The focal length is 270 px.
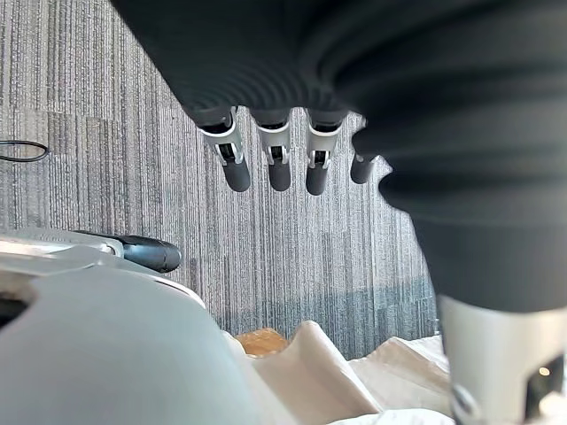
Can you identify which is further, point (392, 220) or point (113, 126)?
point (392, 220)

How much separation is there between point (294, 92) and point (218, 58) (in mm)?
22

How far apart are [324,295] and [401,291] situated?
28.2 centimetres

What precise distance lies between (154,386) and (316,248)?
0.605m

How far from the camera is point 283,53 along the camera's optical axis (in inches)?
2.47

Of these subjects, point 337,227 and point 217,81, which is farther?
point 337,227

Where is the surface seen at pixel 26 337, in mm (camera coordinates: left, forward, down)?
(91, 91, 40)

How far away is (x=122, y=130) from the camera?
0.507 meters

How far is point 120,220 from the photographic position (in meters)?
0.503

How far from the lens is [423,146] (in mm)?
53

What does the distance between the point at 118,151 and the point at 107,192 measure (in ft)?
0.259

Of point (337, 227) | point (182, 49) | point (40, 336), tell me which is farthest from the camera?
point (337, 227)

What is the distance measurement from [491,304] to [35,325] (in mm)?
143

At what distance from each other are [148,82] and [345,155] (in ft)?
1.623

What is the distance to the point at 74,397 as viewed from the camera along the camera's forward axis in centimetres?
8.3

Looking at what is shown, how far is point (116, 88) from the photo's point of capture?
50.5cm

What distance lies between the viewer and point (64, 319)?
4.11 inches

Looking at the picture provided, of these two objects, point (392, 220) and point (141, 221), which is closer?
point (141, 221)

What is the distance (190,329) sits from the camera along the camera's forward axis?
0.142m

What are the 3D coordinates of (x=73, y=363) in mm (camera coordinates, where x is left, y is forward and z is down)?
(74, 91, 49)

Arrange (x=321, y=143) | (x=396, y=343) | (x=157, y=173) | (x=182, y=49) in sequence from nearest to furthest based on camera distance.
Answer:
(x=182, y=49) → (x=321, y=143) → (x=396, y=343) → (x=157, y=173)

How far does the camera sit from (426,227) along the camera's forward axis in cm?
6.2

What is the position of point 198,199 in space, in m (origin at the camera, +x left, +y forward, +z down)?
(0.196, 0.564, -0.045)
